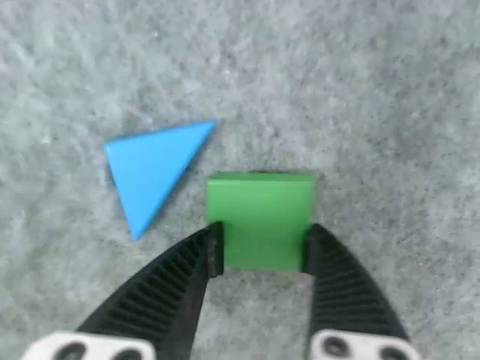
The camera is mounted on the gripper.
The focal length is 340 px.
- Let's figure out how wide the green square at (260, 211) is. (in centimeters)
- That'd be about 3.5cm.
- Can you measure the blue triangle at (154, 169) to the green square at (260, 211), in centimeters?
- My estimate is 3.7cm.
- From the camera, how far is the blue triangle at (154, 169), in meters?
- Roughly 0.105m.
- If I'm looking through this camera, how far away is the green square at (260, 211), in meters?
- Depth: 0.112m.
